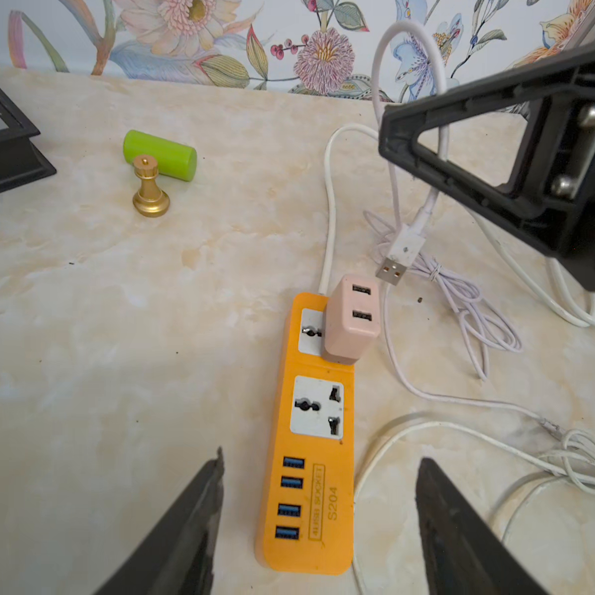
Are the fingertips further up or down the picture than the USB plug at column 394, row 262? down
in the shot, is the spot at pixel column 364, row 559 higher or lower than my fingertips lower
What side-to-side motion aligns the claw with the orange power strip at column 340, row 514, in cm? 1.0 centimeters right
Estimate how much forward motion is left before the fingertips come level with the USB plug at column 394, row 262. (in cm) about 7.9 centimeters
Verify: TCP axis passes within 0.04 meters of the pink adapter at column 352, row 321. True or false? true
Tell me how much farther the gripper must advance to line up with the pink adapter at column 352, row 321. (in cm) about 10.6 centimeters
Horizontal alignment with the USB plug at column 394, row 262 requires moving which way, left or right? right
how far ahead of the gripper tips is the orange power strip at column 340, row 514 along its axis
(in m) about 0.048 meters
